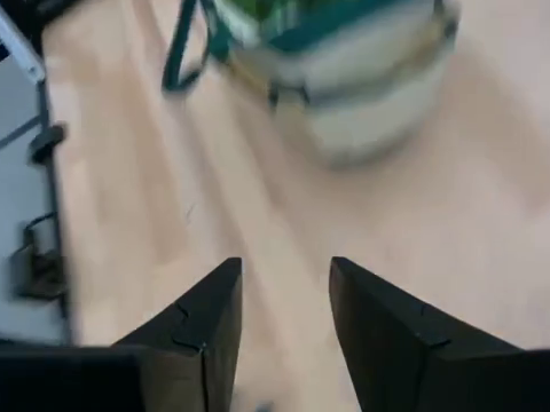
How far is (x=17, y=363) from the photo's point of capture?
0.03m

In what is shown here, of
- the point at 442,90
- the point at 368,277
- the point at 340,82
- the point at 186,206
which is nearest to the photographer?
the point at 368,277

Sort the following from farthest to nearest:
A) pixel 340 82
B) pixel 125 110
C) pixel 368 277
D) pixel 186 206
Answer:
pixel 125 110 → pixel 186 206 → pixel 340 82 → pixel 368 277

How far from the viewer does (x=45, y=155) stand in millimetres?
445

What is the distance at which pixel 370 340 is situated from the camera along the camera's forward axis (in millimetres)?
78

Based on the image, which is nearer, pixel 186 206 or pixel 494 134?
pixel 494 134

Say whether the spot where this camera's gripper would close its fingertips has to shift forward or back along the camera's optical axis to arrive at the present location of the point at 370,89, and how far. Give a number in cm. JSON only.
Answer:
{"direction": "forward", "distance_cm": 9.6}

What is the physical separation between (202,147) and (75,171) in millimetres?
170

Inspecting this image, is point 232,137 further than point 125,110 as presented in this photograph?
No

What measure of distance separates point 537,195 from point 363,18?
17.2cm

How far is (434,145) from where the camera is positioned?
11.37 inches

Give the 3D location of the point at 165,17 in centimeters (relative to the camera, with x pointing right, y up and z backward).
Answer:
(-13.9, 23.9, -45.9)

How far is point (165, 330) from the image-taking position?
0.204ft

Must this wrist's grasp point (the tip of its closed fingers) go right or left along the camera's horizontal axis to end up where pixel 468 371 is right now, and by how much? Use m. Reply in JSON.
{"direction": "right", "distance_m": 0.023}

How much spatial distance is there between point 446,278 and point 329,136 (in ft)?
0.40

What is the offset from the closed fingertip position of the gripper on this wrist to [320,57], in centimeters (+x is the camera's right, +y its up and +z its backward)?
(1.9, 9.2, -7.5)

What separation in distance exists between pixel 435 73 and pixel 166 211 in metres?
0.25

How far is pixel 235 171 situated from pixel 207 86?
11.4 cm

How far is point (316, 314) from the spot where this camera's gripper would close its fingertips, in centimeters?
17.5

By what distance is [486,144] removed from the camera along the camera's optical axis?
10.90 inches

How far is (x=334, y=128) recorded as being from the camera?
0.767 feet

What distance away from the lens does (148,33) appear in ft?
1.51

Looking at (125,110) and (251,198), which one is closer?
(251,198)

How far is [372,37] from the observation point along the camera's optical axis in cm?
18.2

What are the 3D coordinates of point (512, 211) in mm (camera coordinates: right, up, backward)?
(157, -3, -256)

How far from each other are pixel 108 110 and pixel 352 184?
12.23 inches

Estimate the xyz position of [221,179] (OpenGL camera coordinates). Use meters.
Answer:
(-0.050, 0.025, -0.343)
